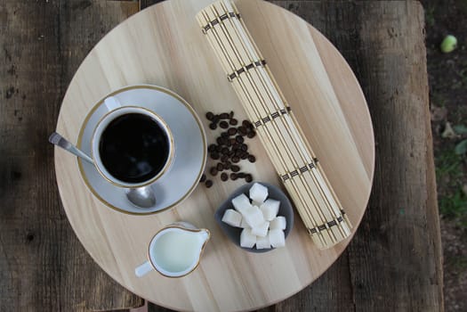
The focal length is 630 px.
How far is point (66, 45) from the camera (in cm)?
86.7
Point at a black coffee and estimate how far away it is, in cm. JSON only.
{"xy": [133, 148], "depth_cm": 67.4}
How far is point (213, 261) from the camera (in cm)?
73.1
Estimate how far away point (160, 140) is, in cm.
67.0
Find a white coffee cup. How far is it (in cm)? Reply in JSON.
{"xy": [102, 129], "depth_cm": 65.3}
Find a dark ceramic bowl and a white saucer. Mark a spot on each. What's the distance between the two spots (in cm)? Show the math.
Dark ceramic bowl: pixel (238, 230), depth ≈ 71.8 cm
White saucer: pixel (182, 148), depth ≈ 70.8 cm
Offset across the image ≈ 11.3 cm
Depth offset = 71.8 - 70.8 = 1.0 cm
Total distance = sqrt(offset across the image^2 + depth offset^2) = sqrt(11.3^2 + 1.0^2) = 11.3 cm
